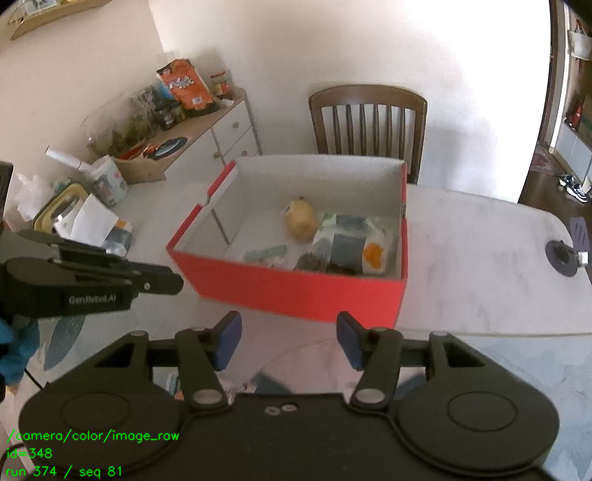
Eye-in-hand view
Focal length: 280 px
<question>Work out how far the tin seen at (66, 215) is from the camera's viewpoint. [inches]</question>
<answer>17.4 in</answer>
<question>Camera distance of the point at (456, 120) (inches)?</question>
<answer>33.8 in</answer>
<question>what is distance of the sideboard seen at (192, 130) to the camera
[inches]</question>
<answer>33.6 in</answer>
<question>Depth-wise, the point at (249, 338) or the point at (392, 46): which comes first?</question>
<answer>The point at (249, 338)</answer>
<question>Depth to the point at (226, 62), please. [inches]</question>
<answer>36.9 in</answer>
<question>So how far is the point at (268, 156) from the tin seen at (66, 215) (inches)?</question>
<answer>17.8 in</answer>
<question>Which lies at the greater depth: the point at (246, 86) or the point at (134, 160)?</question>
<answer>The point at (246, 86)</answer>
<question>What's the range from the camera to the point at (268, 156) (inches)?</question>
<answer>16.5 in</answer>
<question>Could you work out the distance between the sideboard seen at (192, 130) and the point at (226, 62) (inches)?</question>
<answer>15.3 in</answer>
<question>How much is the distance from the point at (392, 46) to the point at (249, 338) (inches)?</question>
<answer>40.3 in</answer>
